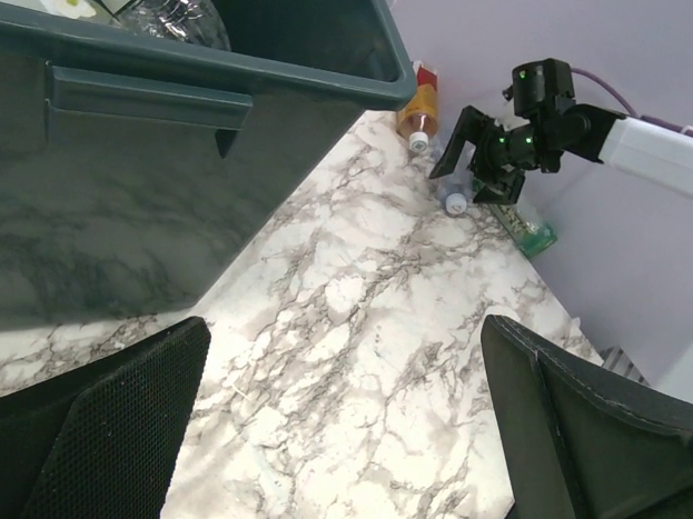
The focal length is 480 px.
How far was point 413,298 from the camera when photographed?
26.13 inches

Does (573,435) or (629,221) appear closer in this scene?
(573,435)

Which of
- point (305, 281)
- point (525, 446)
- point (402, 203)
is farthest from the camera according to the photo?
point (402, 203)

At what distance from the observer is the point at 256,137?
252 millimetres

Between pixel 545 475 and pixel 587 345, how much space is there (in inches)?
31.97

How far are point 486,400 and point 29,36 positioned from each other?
2.035 ft

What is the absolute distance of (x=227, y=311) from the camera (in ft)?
1.713

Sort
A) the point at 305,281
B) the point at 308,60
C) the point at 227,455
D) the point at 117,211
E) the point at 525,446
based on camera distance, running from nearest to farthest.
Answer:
1. the point at 525,446
2. the point at 117,211
3. the point at 308,60
4. the point at 227,455
5. the point at 305,281

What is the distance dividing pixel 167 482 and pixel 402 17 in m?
0.946

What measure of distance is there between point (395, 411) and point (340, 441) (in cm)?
8.3

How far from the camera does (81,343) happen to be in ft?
1.441

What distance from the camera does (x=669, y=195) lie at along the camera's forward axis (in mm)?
702

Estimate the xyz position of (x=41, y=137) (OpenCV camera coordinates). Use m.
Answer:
(-0.127, -0.051, 0.206)

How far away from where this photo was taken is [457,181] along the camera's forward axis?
2.542 ft

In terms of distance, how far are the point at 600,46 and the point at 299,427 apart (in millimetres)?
678

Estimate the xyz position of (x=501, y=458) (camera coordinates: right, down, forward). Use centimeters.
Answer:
(19.9, 25.6, 60.4)

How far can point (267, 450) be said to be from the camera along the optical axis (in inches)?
18.57

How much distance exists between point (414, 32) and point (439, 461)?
0.744 m

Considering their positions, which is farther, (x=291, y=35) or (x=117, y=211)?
(x=291, y=35)

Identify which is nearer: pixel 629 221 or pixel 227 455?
pixel 227 455

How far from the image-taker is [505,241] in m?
0.836

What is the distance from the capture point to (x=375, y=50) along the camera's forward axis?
0.903 ft

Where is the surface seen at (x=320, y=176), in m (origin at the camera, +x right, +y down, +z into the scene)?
(-0.036, -0.118, 0.692)
